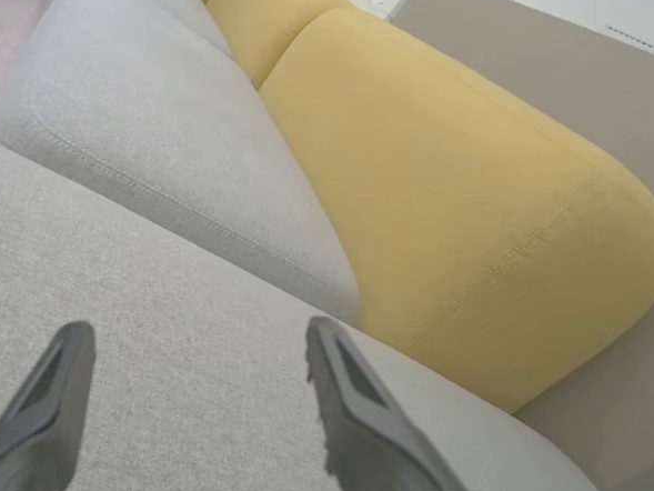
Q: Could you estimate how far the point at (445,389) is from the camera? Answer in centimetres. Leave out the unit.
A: 63.0
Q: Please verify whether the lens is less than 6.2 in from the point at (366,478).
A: yes
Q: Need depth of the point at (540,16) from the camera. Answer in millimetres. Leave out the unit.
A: 1408
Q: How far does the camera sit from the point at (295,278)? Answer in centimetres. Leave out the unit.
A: 73.7
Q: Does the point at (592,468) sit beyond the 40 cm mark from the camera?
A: yes
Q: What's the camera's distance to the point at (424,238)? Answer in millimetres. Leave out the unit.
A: 871
